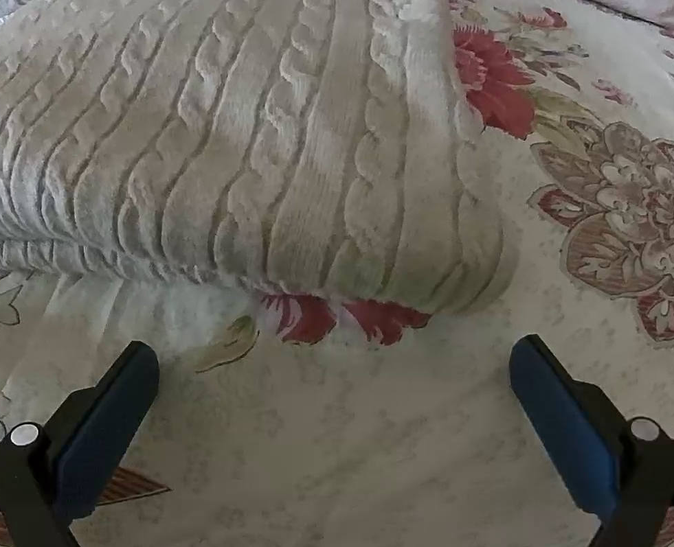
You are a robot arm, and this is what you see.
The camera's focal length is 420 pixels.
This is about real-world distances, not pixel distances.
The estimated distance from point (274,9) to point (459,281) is 12 cm.
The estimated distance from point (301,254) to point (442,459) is 6 cm.
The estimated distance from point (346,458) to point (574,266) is 10 cm.
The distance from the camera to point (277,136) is 11 cm.
